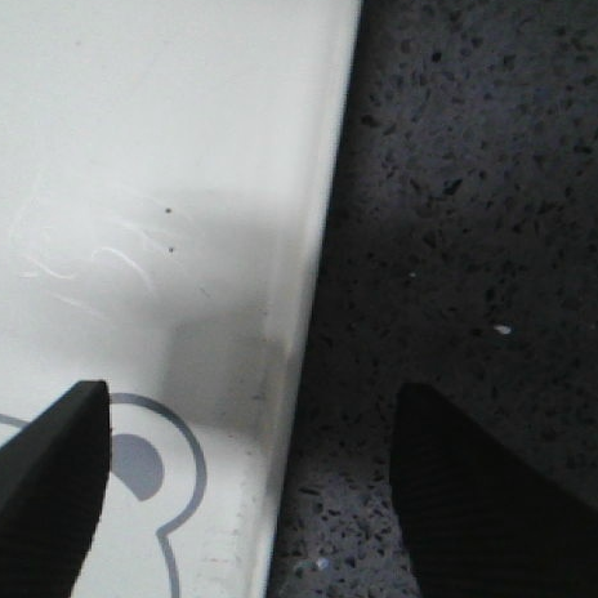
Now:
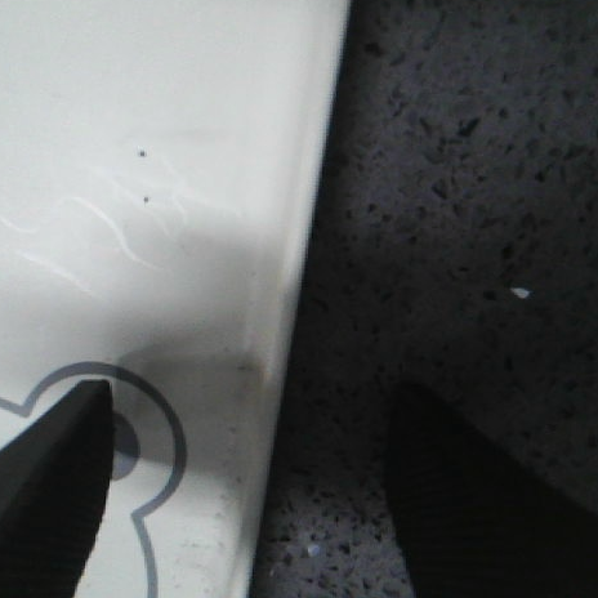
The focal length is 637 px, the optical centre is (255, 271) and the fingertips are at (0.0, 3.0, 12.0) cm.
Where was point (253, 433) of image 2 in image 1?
[266, 456]
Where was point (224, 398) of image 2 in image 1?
[241, 426]
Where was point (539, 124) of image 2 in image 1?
[514, 184]
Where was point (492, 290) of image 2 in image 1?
[478, 328]
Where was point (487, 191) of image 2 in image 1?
[471, 241]
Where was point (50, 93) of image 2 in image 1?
[89, 160]
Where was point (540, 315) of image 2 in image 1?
[521, 349]
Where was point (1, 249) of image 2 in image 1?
[43, 294]
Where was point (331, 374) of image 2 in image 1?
[336, 402]
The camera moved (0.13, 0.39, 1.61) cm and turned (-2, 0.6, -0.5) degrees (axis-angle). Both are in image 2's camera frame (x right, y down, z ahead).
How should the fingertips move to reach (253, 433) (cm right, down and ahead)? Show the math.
Match in image 1: (266, 456)
Lens distortion: small
Without the rotation = (266, 456) rotated by (2, -0.6, 0.5) degrees = (258, 432)
Disparity in x = 258 - 253 = 5 px, too small to triangulate
Depth by eye: about 12.7 cm
Right of the camera = (x - centre x) * depth / focal length = (253 - 255) * 12.7 / 637 = 0.0 cm
Down from the camera = (y - centre y) * depth / focal length = (433 - 271) * 12.7 / 637 = 3.2 cm
Offset = (right, down, depth) - fingertips = (0.0, 3.2, 12.7) - (0.0, 3.0, 12.0) = (0.0, 0.2, 0.7) cm
Between the fingers? maybe
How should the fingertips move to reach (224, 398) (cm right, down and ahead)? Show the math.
Match in image 1: (241, 426)
Lens distortion: small
Without the rotation = (241, 426) rotated by (2, -0.6, 0.5) degrees = (233, 403)
Disparity in x = 233 - 224 = 9 px, too small to triangulate
Depth by eye: about 12.8 cm
Right of the camera = (x - centre x) * depth / focal length = (224 - 255) * 12.8 / 637 = -0.6 cm
Down from the camera = (y - centre y) * depth / focal length = (398 - 271) * 12.8 / 637 = 2.6 cm
Offset = (right, down, depth) - fingertips = (-0.6, 2.6, 12.8) - (0.0, 3.0, 12.0) = (-0.6, -0.4, 0.8) cm
Between the fingers? maybe
